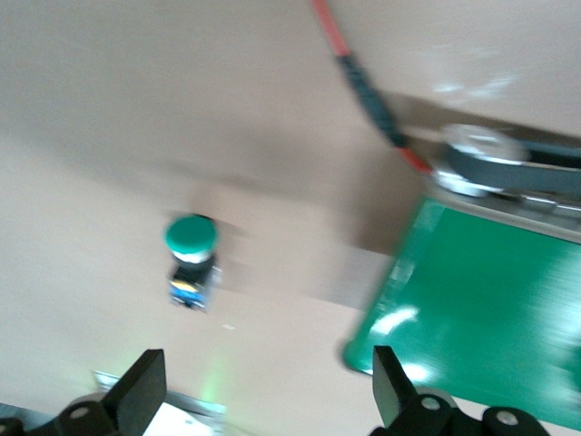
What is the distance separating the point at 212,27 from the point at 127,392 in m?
0.17

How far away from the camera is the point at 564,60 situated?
16.8cm

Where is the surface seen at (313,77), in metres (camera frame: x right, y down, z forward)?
(0.011, -0.079, 0.193)

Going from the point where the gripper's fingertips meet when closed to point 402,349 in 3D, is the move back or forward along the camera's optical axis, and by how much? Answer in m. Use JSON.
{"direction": "forward", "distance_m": 0.060}

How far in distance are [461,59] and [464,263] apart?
0.335ft

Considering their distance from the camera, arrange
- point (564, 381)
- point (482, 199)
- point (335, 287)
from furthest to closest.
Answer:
point (335, 287) > point (564, 381) > point (482, 199)

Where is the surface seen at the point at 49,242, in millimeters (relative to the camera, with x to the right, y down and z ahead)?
(-229, 20, 327)

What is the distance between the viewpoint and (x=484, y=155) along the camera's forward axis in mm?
136

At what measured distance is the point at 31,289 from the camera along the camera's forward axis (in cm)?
38.6

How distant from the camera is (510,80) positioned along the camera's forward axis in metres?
0.18

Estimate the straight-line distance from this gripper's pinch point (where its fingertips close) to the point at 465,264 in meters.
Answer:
0.10

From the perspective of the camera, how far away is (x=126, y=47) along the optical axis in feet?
0.65

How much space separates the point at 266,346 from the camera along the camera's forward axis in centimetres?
38.3

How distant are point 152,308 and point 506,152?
1.152ft

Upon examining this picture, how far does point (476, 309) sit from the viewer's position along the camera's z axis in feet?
0.62

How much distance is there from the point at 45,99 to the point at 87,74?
1.62 inches

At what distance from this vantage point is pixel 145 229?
294 millimetres

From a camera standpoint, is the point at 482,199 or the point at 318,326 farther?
the point at 318,326

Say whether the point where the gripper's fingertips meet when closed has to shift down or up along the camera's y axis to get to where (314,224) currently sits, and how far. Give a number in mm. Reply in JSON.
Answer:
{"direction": "up", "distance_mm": 60}

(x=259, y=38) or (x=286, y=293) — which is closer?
(x=259, y=38)

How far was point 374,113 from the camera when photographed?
19.8 cm

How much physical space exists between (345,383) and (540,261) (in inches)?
12.03

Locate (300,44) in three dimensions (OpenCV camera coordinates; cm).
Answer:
(0.4, -9.3, 18.3)

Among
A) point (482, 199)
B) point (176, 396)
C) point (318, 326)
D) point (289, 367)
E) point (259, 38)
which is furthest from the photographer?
point (176, 396)

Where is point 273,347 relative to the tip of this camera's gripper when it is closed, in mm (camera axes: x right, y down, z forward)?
(-11, 74, 217)

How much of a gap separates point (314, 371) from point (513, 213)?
0.31 meters
